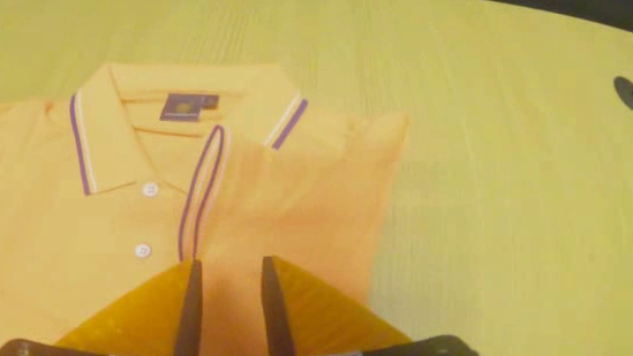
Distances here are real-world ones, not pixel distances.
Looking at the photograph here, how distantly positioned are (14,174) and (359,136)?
0.825 feet

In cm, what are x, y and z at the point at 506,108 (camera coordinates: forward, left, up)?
(29.0, -17.0, 5.7)

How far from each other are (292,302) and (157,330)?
0.047 m

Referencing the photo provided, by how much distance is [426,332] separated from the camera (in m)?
0.191

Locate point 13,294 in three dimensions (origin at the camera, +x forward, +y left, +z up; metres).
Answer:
(0.163, 0.176, -0.097)

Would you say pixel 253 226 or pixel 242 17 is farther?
pixel 242 17

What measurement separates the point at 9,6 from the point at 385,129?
534 millimetres

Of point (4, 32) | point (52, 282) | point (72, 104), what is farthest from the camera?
point (4, 32)

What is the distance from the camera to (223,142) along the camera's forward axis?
23.7 centimetres

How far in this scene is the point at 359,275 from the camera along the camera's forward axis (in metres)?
0.201

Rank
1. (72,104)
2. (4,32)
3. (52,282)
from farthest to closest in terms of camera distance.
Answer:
(4,32), (72,104), (52,282)

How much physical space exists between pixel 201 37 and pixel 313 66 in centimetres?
11.4

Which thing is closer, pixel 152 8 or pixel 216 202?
pixel 216 202

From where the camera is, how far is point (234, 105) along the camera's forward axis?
0.856 feet

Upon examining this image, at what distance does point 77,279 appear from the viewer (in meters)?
0.179

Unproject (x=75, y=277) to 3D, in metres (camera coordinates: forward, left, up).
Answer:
(0.179, 0.135, -0.075)

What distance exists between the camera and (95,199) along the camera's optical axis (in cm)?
20.7

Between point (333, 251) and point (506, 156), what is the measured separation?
16.2cm

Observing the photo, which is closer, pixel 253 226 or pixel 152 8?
pixel 253 226

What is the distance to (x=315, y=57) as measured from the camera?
307 millimetres

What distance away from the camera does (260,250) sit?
0.200 meters

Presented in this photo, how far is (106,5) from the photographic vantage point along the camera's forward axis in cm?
33.6

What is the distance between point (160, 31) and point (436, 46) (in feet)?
0.907
